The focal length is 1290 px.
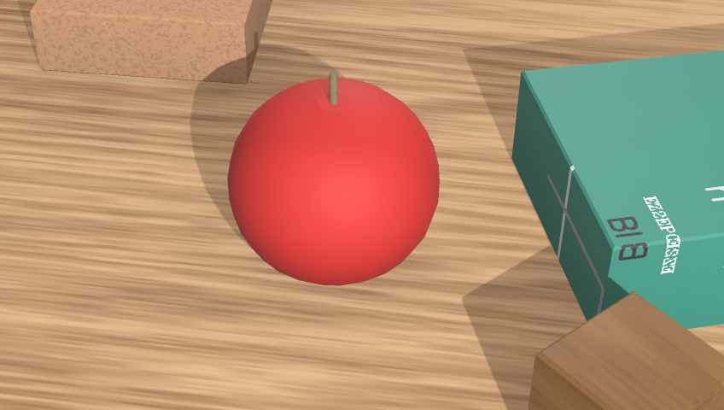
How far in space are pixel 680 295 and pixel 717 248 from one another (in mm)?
19

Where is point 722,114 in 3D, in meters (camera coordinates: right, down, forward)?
(0.113, -0.029, 0.406)

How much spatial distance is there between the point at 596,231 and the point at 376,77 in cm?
14.3

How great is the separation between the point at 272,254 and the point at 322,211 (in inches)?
0.96

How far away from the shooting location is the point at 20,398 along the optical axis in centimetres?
36.2

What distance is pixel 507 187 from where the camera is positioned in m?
0.436

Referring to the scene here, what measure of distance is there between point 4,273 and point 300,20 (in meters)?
0.172

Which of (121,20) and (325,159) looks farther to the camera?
(121,20)

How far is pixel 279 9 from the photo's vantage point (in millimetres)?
522

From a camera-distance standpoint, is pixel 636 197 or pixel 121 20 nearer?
pixel 636 197

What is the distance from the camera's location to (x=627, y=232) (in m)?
0.362

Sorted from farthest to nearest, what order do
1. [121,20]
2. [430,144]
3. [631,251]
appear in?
[121,20], [430,144], [631,251]

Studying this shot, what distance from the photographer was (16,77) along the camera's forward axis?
1.585 feet

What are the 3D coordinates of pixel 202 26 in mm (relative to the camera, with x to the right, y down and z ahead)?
(-57, -64, 466)

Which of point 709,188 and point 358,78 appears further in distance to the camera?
point 358,78

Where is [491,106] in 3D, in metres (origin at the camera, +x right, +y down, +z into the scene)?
(0.047, -0.036, 0.472)

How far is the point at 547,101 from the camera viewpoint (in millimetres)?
410

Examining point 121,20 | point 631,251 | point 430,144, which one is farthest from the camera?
point 121,20

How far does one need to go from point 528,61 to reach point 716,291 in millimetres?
148

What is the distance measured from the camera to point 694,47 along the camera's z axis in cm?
50.4

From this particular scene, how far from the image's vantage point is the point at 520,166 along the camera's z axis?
43.8 centimetres

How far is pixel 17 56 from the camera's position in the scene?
49.4 centimetres

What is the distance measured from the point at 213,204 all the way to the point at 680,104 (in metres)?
0.154
